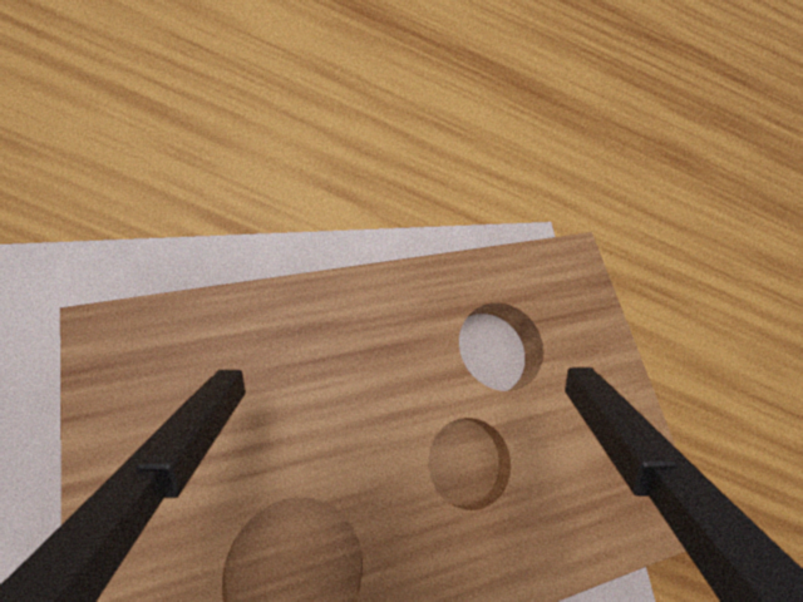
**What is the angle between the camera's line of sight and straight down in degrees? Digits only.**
21

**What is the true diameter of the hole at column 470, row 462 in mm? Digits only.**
31

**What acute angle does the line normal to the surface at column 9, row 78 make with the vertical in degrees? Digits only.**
0

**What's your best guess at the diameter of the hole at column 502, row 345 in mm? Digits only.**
35

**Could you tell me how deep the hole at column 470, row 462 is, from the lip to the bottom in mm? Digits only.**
11

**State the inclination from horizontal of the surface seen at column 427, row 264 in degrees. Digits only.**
0

